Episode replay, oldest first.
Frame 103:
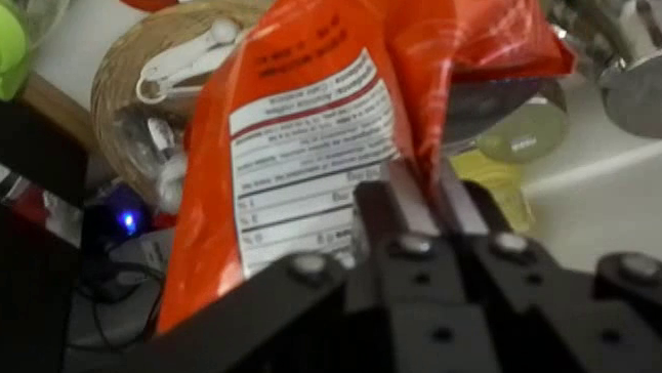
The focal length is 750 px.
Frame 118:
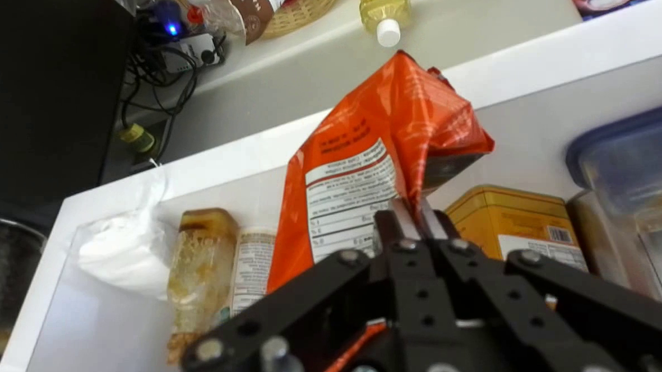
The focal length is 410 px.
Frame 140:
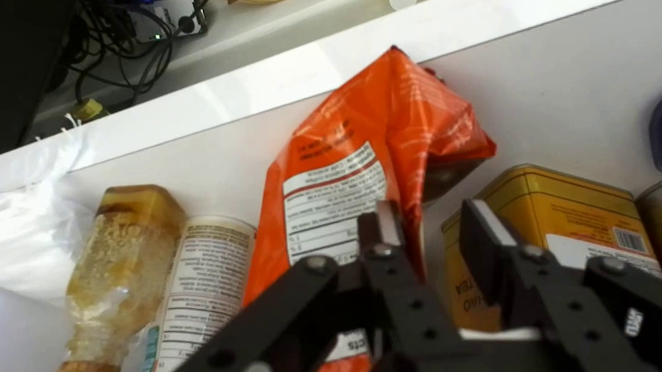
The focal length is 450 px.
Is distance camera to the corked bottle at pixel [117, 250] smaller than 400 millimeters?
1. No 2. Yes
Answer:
2. Yes
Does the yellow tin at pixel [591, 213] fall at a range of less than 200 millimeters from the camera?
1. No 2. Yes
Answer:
1. No
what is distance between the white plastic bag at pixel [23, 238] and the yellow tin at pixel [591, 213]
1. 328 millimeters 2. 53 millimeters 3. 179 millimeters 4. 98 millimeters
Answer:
1. 328 millimeters
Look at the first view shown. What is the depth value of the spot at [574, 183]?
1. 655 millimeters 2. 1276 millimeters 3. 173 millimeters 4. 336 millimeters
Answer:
1. 655 millimeters
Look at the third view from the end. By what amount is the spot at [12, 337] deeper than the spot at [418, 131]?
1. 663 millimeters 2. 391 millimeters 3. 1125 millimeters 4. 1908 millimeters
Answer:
2. 391 millimeters
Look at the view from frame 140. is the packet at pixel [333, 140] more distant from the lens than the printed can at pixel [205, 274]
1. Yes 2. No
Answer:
2. No
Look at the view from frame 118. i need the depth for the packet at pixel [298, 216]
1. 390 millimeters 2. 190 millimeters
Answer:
2. 190 millimeters
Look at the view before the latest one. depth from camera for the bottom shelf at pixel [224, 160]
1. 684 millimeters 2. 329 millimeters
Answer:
2. 329 millimeters
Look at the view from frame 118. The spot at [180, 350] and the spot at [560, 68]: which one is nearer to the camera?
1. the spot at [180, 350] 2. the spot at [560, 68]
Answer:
2. the spot at [560, 68]
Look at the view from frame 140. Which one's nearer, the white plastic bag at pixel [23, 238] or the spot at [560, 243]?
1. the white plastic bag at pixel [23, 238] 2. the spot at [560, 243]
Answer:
2. the spot at [560, 243]
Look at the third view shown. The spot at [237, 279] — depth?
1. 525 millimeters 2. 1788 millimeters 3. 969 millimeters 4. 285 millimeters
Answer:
4. 285 millimeters
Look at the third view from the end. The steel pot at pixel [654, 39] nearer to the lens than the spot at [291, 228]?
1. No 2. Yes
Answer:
1. No
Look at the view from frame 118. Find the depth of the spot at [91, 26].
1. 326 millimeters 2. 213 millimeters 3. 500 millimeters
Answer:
3. 500 millimeters
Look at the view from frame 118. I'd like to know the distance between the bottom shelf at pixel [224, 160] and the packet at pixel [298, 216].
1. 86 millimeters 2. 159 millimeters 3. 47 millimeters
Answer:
2. 159 millimeters
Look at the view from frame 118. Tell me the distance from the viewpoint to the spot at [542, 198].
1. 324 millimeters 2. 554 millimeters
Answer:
1. 324 millimeters
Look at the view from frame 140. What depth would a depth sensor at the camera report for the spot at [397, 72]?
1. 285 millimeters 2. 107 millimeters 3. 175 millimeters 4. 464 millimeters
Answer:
3. 175 millimeters
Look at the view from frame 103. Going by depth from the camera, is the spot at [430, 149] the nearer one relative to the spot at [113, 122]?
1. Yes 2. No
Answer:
1. Yes
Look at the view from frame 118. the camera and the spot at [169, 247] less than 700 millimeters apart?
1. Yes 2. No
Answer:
1. Yes
